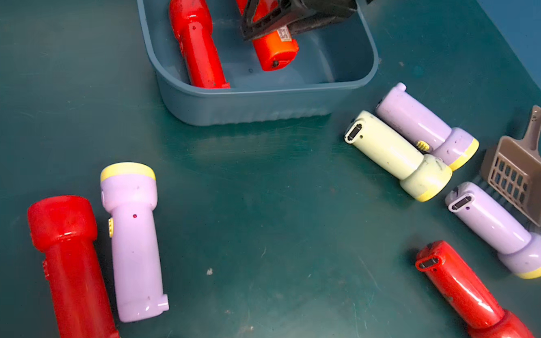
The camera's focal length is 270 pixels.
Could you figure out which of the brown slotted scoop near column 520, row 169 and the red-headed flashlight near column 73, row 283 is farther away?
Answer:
the brown slotted scoop
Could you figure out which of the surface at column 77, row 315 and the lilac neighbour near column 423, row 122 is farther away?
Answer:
the lilac neighbour near column 423, row 122
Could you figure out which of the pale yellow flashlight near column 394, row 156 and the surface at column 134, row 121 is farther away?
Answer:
the pale yellow flashlight near column 394, row 156
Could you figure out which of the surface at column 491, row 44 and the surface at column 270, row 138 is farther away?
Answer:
the surface at column 491, row 44
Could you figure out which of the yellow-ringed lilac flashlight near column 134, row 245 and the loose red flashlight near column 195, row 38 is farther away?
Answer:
the loose red flashlight
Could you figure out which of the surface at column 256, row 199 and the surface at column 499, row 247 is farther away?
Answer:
the surface at column 499, row 247
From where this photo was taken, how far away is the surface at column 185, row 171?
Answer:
10.6 in
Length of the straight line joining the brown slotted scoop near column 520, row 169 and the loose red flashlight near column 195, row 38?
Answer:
17.6 in
